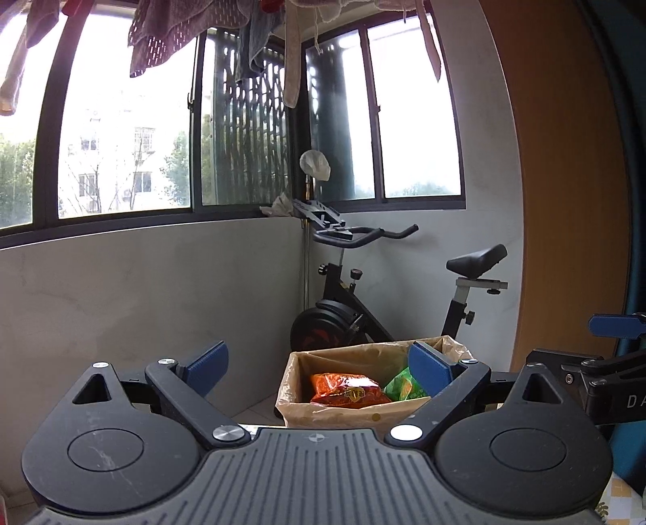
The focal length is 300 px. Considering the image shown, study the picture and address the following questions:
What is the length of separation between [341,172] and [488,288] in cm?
112.4

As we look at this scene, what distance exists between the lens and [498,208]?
3.649ft

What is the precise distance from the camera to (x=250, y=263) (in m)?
1.444

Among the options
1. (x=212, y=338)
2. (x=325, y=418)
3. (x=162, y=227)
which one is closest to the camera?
(x=325, y=418)

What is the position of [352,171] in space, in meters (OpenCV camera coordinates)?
(0.185, -0.576, 1.703)

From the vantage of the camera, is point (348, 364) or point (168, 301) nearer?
point (348, 364)

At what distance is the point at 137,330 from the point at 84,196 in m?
0.591

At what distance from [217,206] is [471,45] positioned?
1.501 metres

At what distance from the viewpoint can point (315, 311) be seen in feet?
4.742

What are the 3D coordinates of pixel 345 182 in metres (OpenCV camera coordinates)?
(0.147, -0.521, 1.742)

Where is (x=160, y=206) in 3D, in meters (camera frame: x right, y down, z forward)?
(-0.725, -0.288, 1.210)

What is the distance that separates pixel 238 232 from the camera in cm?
137.5

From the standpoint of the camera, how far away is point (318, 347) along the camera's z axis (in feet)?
4.787

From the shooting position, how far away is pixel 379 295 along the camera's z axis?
60.76 inches

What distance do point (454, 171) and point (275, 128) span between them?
1.150 m

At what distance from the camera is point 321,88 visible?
1.744 meters

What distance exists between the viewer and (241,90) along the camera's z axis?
1566 millimetres

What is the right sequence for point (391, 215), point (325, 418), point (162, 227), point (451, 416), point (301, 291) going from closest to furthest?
1. point (451, 416)
2. point (325, 418)
3. point (162, 227)
4. point (391, 215)
5. point (301, 291)

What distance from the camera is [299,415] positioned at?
1.132ft

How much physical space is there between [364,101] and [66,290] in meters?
1.749

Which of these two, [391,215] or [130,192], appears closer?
[130,192]

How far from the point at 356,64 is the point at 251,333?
5.524ft

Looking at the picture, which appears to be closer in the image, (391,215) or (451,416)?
(451,416)
